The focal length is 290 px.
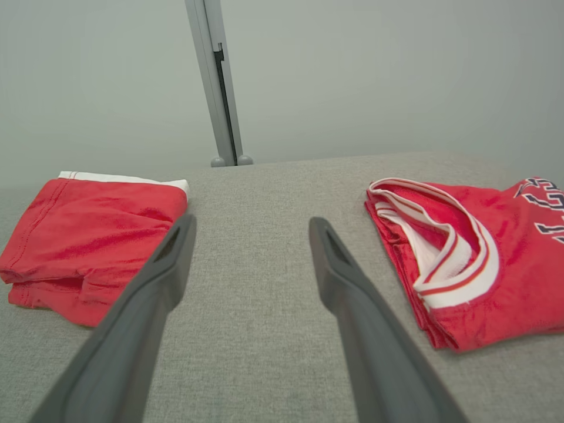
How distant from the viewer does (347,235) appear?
0.285 metres

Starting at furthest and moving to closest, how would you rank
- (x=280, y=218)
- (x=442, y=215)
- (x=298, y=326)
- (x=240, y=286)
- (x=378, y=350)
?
(x=280, y=218) → (x=442, y=215) → (x=240, y=286) → (x=298, y=326) → (x=378, y=350)

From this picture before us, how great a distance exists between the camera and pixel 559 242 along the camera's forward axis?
240mm

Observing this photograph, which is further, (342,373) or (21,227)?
(21,227)

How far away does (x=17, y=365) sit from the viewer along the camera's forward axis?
194 millimetres

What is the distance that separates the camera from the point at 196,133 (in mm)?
690

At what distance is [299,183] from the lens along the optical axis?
1.248 ft

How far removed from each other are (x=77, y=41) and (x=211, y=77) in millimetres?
300

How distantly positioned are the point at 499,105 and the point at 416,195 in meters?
0.529

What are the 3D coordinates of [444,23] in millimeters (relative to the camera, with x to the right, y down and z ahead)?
(307, -356, 555)

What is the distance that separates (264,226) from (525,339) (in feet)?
0.725

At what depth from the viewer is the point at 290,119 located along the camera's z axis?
67.2 centimetres

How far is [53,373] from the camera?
0.189 m

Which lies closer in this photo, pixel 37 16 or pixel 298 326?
pixel 298 326

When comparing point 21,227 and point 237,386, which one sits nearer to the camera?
point 237,386

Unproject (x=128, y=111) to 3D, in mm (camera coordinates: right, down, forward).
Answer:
(-368, -241, 657)

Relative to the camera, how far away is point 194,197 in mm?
362

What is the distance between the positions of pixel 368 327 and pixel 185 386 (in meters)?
0.166

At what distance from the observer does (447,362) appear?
19.3 centimetres

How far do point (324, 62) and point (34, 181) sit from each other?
0.860m

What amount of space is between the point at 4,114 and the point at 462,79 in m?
1.087

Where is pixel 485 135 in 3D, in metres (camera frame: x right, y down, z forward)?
(0.461, -0.173, 0.683)

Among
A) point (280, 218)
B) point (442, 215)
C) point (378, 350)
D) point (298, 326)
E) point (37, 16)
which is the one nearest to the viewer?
point (378, 350)
